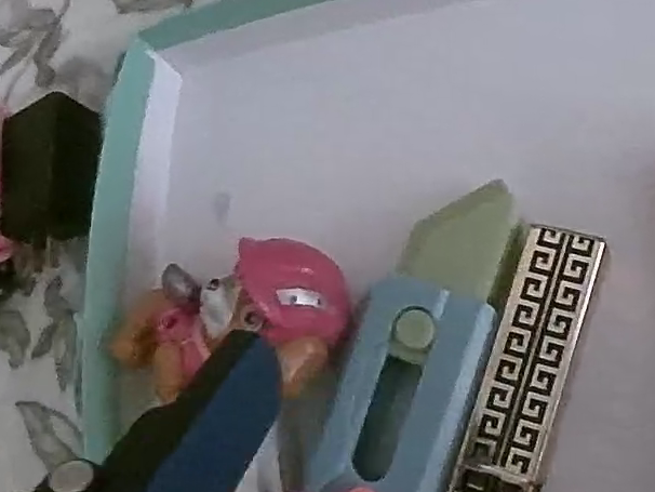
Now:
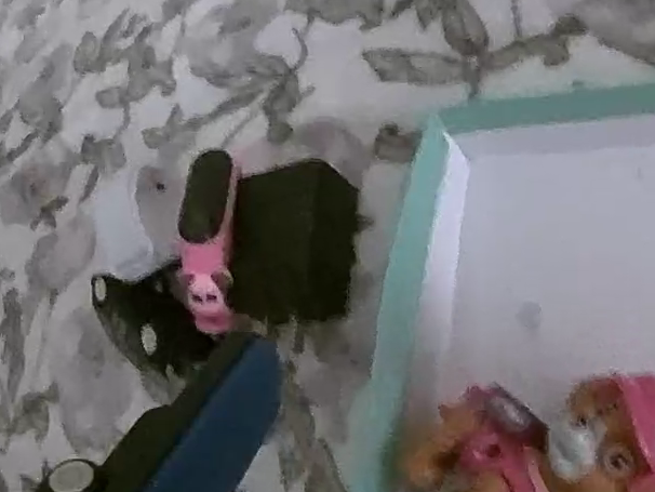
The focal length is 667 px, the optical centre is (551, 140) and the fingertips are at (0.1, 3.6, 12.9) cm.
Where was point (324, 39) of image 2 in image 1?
out of view
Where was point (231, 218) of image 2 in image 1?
out of view
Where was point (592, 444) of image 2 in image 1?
[229, 304]
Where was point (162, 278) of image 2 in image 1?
out of view
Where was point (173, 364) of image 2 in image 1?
out of view
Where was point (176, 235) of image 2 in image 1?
out of view
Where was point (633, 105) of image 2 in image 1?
out of view
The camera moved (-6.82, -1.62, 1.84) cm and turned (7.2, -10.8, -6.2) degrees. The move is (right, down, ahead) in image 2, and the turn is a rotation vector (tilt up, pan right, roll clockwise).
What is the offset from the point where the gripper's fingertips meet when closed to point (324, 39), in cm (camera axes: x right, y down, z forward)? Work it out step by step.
In image 1: out of view, so can't triangulate
Depth: about 29.6 cm
Right of the camera: about -10.6 cm
Down from the camera: about -4.7 cm
Offset = (right, down, depth) - fingertips = (-10.6, -4.7, 29.6) - (0.1, 3.6, 12.9) = (-10.7, -8.3, 16.7) cm
Is that point where the fingertips would close? no
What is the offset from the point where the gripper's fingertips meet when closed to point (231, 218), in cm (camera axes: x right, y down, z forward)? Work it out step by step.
In image 1: out of view, so can't triangulate
Depth: about 21.7 cm
Right of the camera: about -11.4 cm
Down from the camera: about 2.8 cm
Offset = (right, down, depth) - fingertips = (-11.4, 2.8, 21.7) - (0.1, 3.6, 12.9) = (-11.5, -0.8, 8.8) cm
Is that point where the fingertips would close? no
